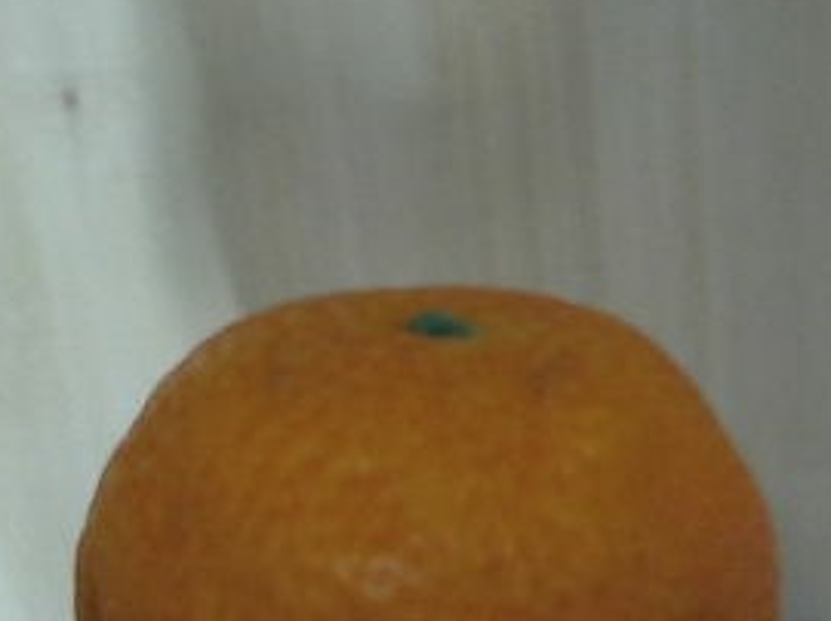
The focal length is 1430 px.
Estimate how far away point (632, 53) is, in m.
0.197
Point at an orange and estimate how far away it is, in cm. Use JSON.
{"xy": [429, 610], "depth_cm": 12.1}
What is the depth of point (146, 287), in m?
0.214
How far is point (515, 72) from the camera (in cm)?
19.9
